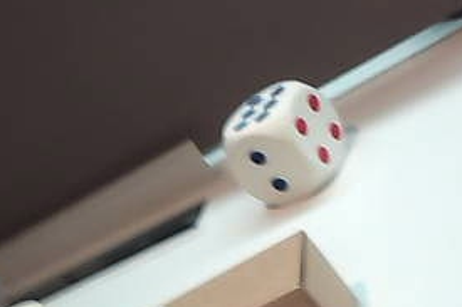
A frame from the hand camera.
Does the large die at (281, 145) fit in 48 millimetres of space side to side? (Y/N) N
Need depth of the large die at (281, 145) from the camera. 644 millimetres
